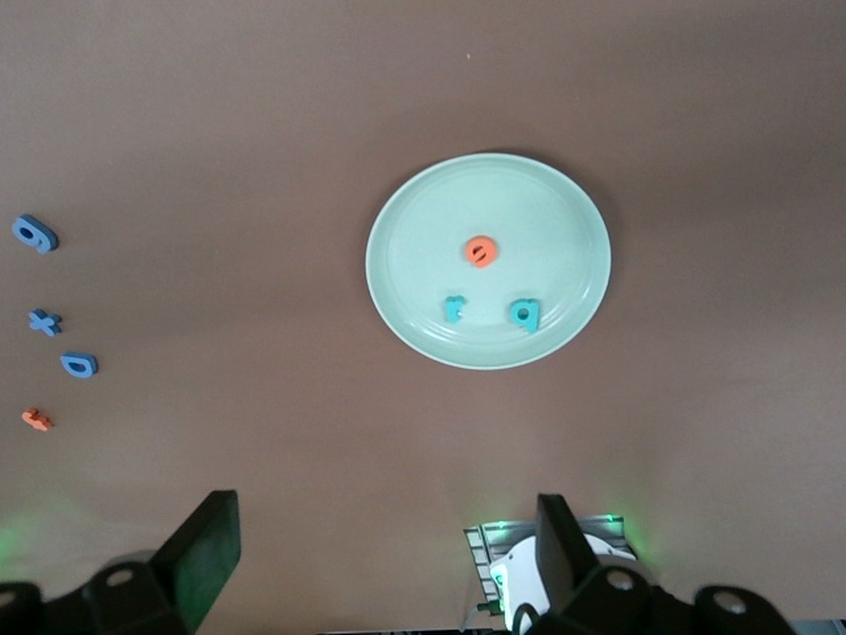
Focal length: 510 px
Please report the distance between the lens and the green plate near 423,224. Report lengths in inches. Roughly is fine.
17
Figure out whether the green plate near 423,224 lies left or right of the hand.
right
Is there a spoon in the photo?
No
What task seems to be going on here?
The robot seems to be sorting small letter pieces, moving them on or off a plate.
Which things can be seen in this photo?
A pale green plate, blue, teal and orange letter-like pieces, black gripper fingers, a white and grey device, and a brown surface
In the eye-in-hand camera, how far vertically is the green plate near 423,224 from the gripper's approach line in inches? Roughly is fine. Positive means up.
+4
